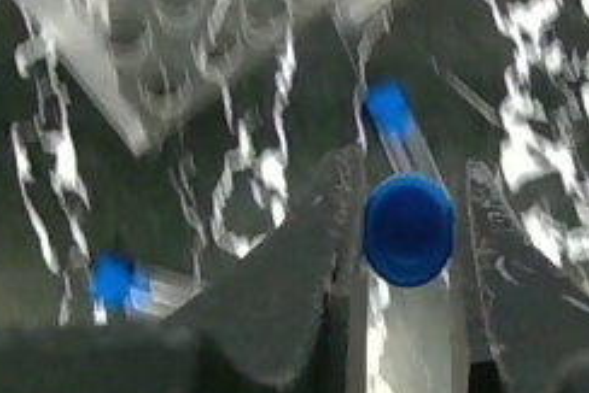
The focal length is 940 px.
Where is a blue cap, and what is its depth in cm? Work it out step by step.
Pixel: (409, 218)
Opposite edges: (407, 174), (407, 285)
Span in pixels = 285 - 174 = 111 px
Actual span ≈ 1.4 cm
Distance = focal length · actual span / span in pixels = 940 · 1.4 / 111 = 11.9 cm
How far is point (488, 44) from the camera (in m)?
0.339
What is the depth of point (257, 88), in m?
0.316
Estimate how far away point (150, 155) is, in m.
0.304
